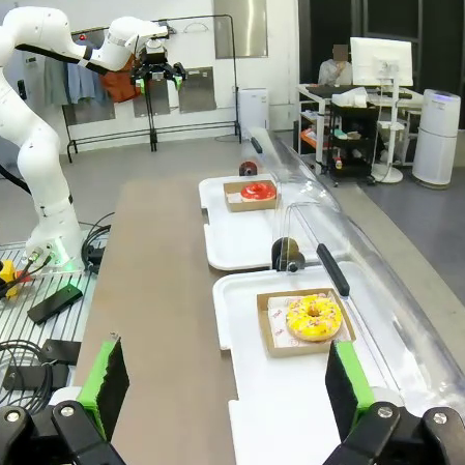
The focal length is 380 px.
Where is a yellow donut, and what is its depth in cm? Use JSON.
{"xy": [313, 316], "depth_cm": 61.3}
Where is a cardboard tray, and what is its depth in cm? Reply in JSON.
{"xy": [273, 349], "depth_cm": 56.4}
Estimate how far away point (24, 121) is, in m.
0.854
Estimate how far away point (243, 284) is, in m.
0.702
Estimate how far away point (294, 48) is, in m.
3.773
